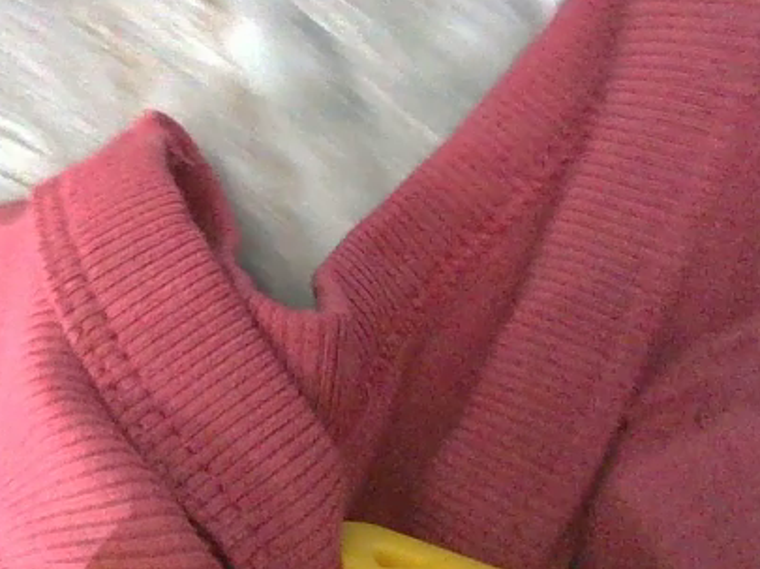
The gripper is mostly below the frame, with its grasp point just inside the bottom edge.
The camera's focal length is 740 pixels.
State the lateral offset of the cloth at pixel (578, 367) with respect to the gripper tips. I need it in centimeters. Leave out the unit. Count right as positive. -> 4.0
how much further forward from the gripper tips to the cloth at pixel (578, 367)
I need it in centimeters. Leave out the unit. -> 1.6
